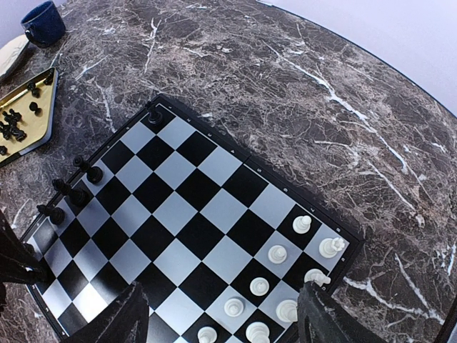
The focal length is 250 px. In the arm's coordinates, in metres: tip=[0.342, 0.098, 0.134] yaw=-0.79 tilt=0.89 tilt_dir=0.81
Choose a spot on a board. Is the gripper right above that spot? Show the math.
Board: at (184, 214)
Going straight down, the gripper lands at: (229, 288)
Error right in the image ≈ -0.041 m
Error up in the image ≈ 0.067 m
Image right, in the arm's axes = (cos(yaw), sin(yaw)) = (cos(-0.79), sin(-0.79)) = (0.704, -0.710)
Image up, in the arm's axes = (-sin(yaw), cos(yaw)) = (0.710, 0.704)
Move = error right * image right + error up * image up = -0.041 * (0.704, -0.710) + 0.067 * (0.710, 0.704) = (0.019, 0.076) m
Target = tip + move = (0.342, 0.098) + (0.019, 0.076) = (0.361, 0.174) m
Distance to move = sqrt(0.019^2 + 0.076^2) = 0.078 m
Lined up (within 0.02 m)? 0.078 >= 0.02, so no
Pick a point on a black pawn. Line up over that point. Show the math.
Black pawn: at (94, 173)
Going straight down, the gripper lands at: (229, 288)
Error right in the image ≈ -0.142 m
Error up in the image ≈ 0.110 m
Image right, in the arm's axes = (cos(yaw), sin(yaw)) = (cos(-0.79), sin(-0.79)) = (0.704, -0.710)
Image up, in the arm's axes = (-sin(yaw), cos(yaw)) = (0.710, 0.704)
Move = error right * image right + error up * image up = -0.142 * (0.704, -0.710) + 0.110 * (0.710, 0.704) = (-0.022, 0.178) m
Target = tip + move = (0.342, 0.098) + (-0.022, 0.178) = (0.320, 0.276) m
Distance to move = sqrt((-0.022)^2 + 0.178^2) = 0.179 m
Lined up already (within 0.02 m)? 0.179 >= 0.02, so no
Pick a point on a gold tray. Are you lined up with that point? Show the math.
Gold tray: at (37, 126)
Going straight down, the gripper lands at: (229, 288)
Error right in the image ≈ -0.300 m
Error up in the image ≈ 0.206 m
Image right, in the arm's axes = (cos(yaw), sin(yaw)) = (cos(-0.79), sin(-0.79)) = (0.704, -0.710)
Image up, in the arm's axes = (-sin(yaw), cos(yaw)) = (0.710, 0.704)
Move = error right * image right + error up * image up = -0.300 * (0.704, -0.710) + 0.206 * (0.710, 0.704) = (-0.065, 0.358) m
Target = tip + move = (0.342, 0.098) + (-0.065, 0.358) = (0.277, 0.456) m
Distance to move = sqrt((-0.065)^2 + 0.358^2) = 0.364 m
Lined up (within 0.02 m)? 0.364 >= 0.02, so no
